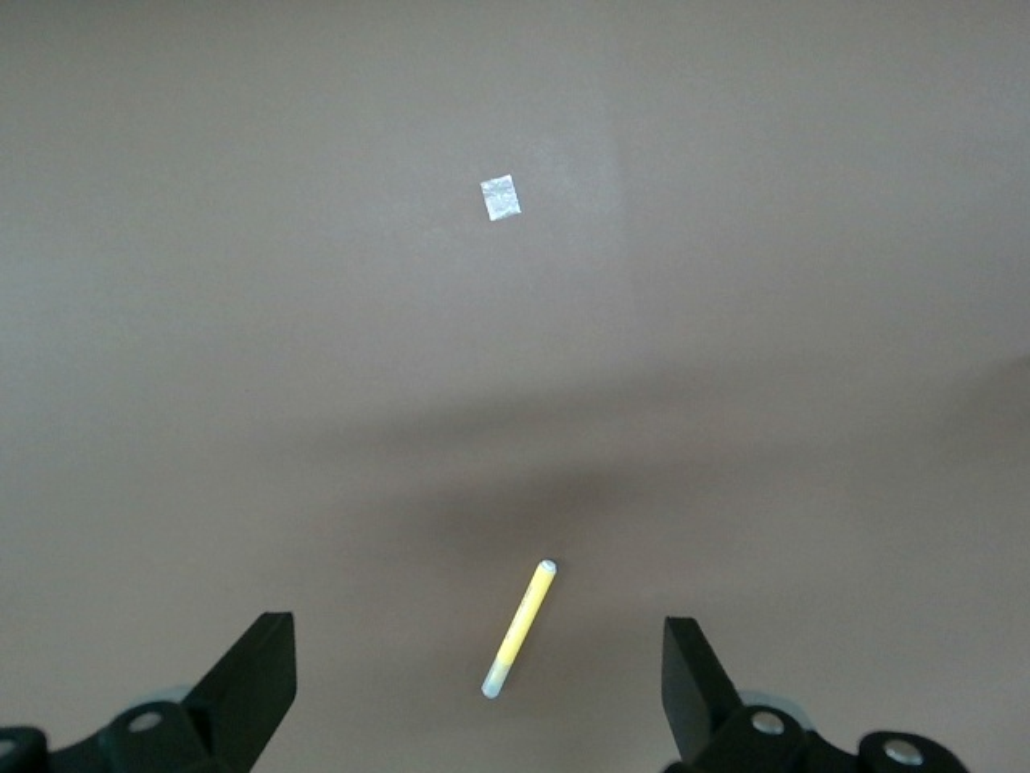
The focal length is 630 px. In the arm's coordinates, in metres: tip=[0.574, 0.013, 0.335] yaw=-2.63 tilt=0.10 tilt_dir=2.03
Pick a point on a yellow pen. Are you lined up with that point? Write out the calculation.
Yellow pen: at (544, 572)
Spot straight below the gripper: (509, 390)
Gap right in the image: about 0.026 m
Gap up in the image: about -0.152 m
Image right, in the arm's axes = (cos(yaw), sin(yaw)) = (cos(-2.63), sin(-2.63)) = (-0.872, -0.490)
Image up, in the arm's axes = (-sin(yaw), cos(yaw)) = (0.490, -0.872)
Move = gap right * image right + gap up * image up = 0.026 * (-0.872, -0.490) + (-0.152) * (0.490, -0.872) = (-0.097, 0.120) m
Goal = tip + move = (0.574, 0.013) + (-0.097, 0.120) = (0.477, 0.133) m
Distance to move = sqrt((-0.097)^2 + 0.120^2) = 0.154 m
Lined up (within 0.02 m)? 0.154 >= 0.02, so no
